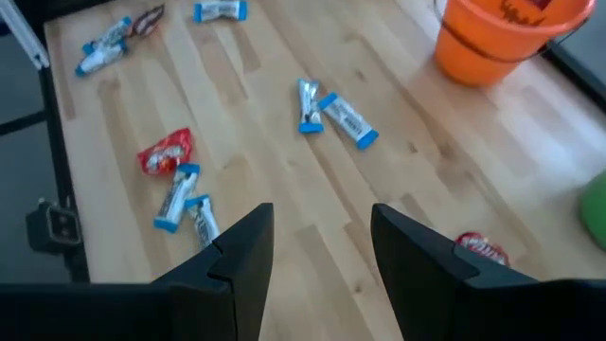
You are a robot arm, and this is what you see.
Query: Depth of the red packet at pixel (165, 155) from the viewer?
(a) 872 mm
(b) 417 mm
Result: (b)
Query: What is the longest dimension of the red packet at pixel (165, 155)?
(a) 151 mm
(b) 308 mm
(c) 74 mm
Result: (c)
